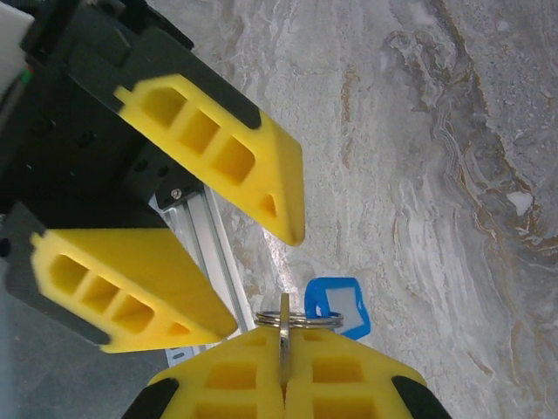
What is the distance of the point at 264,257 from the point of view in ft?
1.289

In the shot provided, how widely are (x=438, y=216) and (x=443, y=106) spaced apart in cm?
11.5

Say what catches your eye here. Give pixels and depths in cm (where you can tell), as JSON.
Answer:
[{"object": "keys", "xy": [285, 312], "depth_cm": 7.9}, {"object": "ring", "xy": [305, 320]}, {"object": "marbled table", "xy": [436, 174], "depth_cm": 33.7}]

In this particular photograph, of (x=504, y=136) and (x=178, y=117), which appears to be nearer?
(x=178, y=117)

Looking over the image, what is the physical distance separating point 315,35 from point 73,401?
58.6 cm

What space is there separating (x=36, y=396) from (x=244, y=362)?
23.73 inches

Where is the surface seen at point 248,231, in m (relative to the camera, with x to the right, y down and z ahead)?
(-0.038, 0.026, 0.407)

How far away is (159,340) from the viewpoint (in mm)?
104

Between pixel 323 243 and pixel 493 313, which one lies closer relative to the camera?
pixel 493 313

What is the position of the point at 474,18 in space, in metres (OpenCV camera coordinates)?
(0.202, -0.198, 0.349)

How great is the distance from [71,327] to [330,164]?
315mm

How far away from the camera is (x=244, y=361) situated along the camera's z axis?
0.071 m

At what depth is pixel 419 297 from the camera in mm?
323

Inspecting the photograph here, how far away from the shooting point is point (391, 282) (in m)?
0.335

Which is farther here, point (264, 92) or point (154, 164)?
point (264, 92)

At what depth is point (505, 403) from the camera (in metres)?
0.282

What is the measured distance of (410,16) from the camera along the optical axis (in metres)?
0.377

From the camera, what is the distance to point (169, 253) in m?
0.131
